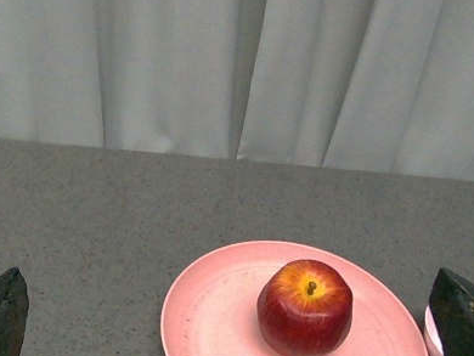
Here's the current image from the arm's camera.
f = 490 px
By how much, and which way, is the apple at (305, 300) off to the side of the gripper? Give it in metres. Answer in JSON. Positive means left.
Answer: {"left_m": -0.09}
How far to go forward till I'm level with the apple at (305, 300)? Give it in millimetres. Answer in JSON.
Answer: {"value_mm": 215}
